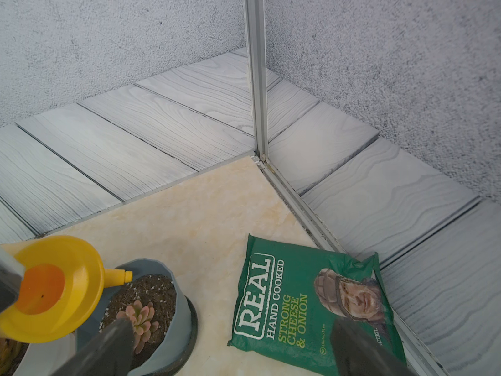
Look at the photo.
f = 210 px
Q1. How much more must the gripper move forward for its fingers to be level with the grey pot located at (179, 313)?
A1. Around 12.2 cm to go.

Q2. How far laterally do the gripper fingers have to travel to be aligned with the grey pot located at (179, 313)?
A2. I'd say 7.1 cm to the left.

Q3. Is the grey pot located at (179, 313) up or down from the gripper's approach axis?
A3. Shift down.

